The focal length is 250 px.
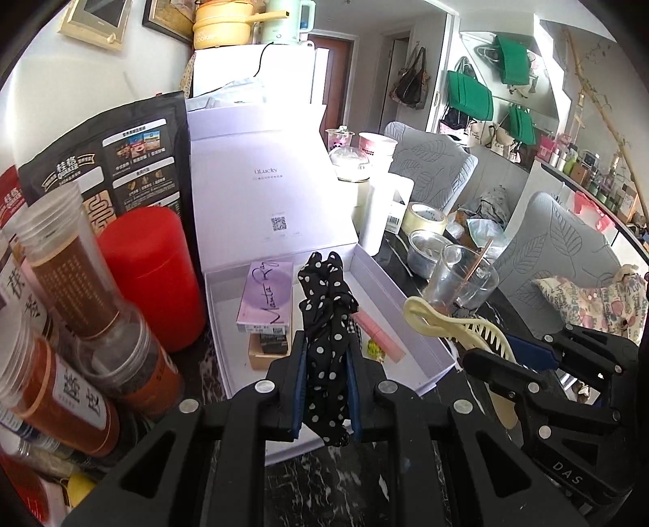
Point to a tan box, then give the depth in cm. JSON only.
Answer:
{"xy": [268, 351], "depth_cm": 23.1}

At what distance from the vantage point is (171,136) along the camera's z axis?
233 mm

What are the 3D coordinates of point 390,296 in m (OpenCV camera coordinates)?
(0.088, 0.029, 0.316)

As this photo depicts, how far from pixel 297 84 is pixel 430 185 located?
2.040ft

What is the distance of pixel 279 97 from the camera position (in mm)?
755

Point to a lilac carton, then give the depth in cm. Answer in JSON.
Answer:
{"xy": [266, 298], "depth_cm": 24.1}

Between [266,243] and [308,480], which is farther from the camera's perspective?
[266,243]

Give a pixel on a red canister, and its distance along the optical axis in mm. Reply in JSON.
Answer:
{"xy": [152, 276], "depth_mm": 184}

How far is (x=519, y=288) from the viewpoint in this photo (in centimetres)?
49.0

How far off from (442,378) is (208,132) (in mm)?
489

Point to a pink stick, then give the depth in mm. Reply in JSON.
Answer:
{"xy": [379, 337], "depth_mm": 265}

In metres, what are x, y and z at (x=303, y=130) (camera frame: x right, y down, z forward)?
(-0.034, -0.251, 0.383)

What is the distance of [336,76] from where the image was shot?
9.323 ft

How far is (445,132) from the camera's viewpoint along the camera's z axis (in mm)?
1507

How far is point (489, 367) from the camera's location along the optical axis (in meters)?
0.108

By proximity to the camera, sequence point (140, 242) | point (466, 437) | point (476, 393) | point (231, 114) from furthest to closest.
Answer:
point (231, 114) > point (476, 393) > point (140, 242) > point (466, 437)

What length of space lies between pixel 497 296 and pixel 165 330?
1.775 feet

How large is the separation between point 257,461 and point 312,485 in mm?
194

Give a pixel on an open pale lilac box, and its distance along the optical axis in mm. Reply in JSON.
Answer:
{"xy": [430, 357], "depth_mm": 262}

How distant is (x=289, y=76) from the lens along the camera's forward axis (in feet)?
2.314

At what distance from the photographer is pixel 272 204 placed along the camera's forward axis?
0.331 metres

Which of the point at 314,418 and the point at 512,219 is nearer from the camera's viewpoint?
the point at 314,418

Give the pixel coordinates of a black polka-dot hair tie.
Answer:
(327, 308)
